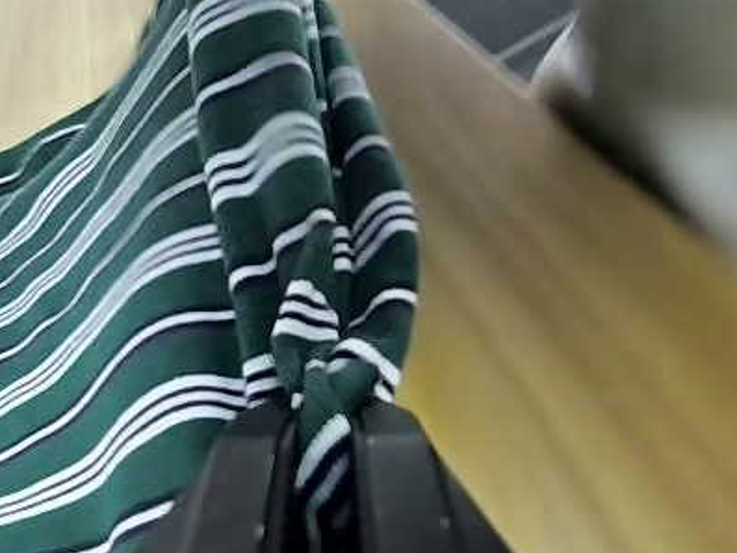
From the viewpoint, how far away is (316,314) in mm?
95

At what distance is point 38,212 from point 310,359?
15.5 cm

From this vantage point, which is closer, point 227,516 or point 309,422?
point 227,516

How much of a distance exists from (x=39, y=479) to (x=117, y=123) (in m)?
0.128

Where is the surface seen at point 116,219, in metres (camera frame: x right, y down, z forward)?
(-0.073, -0.016, 0.159)

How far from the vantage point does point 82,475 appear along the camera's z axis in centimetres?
11.1

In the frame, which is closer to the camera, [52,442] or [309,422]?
[309,422]

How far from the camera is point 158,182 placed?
6.14 inches

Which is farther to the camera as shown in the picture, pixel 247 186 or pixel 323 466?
pixel 247 186

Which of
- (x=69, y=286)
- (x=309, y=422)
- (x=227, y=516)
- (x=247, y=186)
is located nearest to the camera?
(x=227, y=516)

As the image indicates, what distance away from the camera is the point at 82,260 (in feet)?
0.524

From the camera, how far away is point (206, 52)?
0.130m

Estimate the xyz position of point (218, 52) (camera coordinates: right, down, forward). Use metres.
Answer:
(-0.034, -0.049, 0.129)

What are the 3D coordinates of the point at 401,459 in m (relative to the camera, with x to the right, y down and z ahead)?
(0.004, 0.023, 0.070)

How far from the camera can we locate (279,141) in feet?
0.379

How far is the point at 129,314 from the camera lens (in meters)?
0.127

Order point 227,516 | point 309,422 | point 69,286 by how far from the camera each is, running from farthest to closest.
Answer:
1. point 69,286
2. point 309,422
3. point 227,516

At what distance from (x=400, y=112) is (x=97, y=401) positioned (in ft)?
0.384

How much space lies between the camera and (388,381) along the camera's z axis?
9.3 cm

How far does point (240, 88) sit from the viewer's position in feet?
0.405

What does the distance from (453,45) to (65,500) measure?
171mm

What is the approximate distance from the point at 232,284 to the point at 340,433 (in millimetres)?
41

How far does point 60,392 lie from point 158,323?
0.124ft
